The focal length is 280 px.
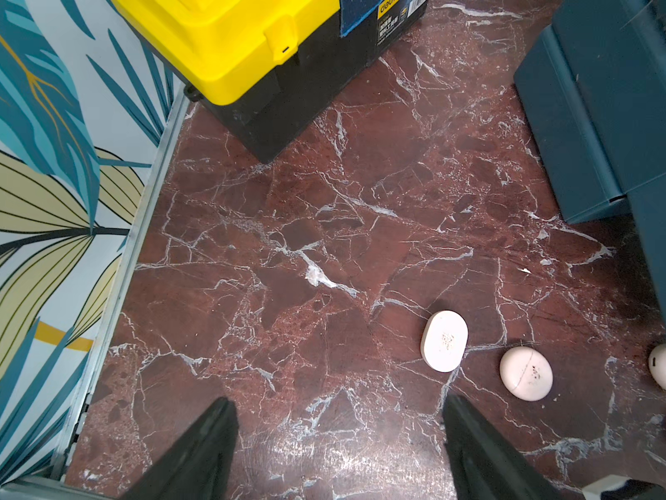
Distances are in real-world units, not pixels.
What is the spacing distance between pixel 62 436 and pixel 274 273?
32.8cm

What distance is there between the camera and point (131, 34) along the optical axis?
14.62 inches

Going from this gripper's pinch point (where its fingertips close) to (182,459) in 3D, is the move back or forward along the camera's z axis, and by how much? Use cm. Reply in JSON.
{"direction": "back", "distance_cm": 2.8}

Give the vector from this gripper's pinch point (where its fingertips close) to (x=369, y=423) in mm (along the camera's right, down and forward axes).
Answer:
(37, 123, 203)

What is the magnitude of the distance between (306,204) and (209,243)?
0.425ft

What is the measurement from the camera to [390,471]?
288mm

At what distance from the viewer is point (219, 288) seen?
0.340 metres

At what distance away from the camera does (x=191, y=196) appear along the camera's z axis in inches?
14.55

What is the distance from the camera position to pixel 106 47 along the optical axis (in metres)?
0.340

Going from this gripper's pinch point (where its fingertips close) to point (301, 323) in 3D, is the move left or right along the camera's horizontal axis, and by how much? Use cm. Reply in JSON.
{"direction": "left", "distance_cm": 3.8}

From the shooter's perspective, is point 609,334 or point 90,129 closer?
point 609,334

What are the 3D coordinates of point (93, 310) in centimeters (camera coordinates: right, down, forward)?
(-31.5, 7.5, 37.5)

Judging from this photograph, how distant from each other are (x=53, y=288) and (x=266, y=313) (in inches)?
9.41

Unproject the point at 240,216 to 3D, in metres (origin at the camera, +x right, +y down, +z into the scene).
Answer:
(-0.117, -0.041, 0.360)

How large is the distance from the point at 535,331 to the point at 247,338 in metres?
0.329

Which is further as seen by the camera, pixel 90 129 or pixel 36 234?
pixel 90 129

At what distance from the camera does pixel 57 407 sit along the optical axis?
13.71 inches

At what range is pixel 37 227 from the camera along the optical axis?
297mm

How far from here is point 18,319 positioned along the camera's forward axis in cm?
29.2

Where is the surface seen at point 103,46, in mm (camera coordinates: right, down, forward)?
(-272, -226, 335)

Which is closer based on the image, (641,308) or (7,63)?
(7,63)

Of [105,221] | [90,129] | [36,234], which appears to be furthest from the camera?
[105,221]

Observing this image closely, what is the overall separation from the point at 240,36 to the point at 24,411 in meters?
0.426

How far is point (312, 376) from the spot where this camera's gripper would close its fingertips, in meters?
0.233

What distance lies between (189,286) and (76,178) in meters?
0.170

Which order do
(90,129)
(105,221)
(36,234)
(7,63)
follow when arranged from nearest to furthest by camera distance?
(7,63) < (36,234) < (90,129) < (105,221)

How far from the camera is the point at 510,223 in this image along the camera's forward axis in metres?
0.339
